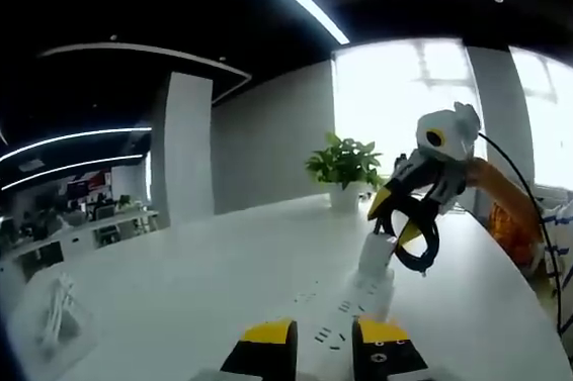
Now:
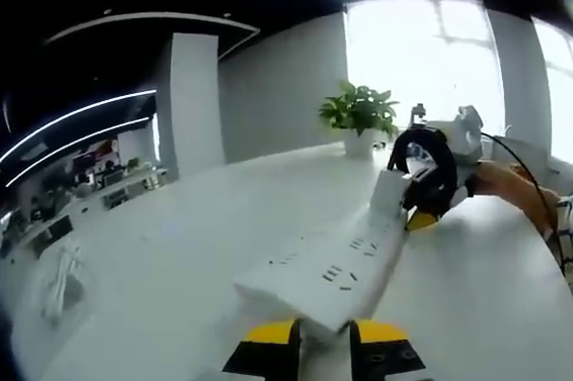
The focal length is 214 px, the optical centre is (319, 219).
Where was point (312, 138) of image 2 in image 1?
[300, 189]
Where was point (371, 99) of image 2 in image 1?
[355, 151]
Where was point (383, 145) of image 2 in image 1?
[368, 195]
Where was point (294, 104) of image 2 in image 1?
[282, 154]
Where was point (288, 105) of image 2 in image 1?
[276, 155]
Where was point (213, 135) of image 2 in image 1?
[203, 182]
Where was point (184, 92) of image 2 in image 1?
[178, 135]
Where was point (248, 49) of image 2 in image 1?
[240, 95]
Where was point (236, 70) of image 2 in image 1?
[228, 116]
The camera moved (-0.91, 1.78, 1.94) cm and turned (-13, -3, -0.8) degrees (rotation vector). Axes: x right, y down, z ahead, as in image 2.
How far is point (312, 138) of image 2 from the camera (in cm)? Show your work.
Match in image 1: (300, 189)
Lens distortion: small
With the camera's turn undone = (300, 189) rotated by (13, 3, 0.8) degrees = (311, 137)
Parallax in x = 311 - 312 = -1 px, too small to triangulate
Depth: about 242.7 cm
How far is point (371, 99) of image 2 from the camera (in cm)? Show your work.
Match in image 1: (355, 151)
Lens distortion: too large to triangulate
Depth: about 81.3 cm
